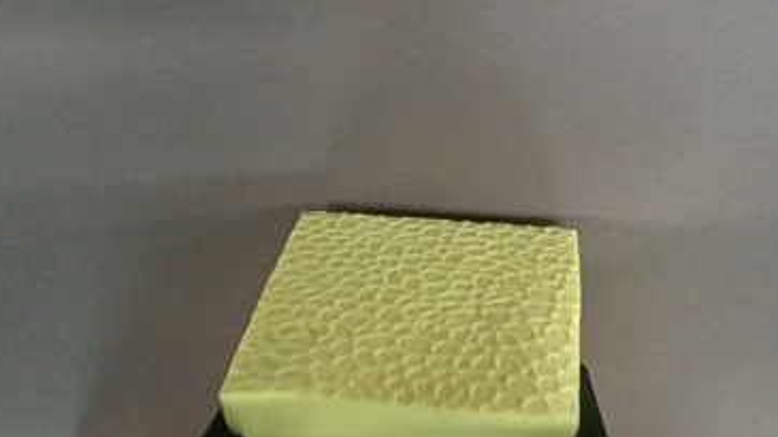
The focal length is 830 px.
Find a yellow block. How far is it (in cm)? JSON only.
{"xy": [403, 386], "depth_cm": 12.5}
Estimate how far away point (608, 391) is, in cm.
19.7
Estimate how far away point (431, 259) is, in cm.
15.7
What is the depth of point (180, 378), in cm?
20.4
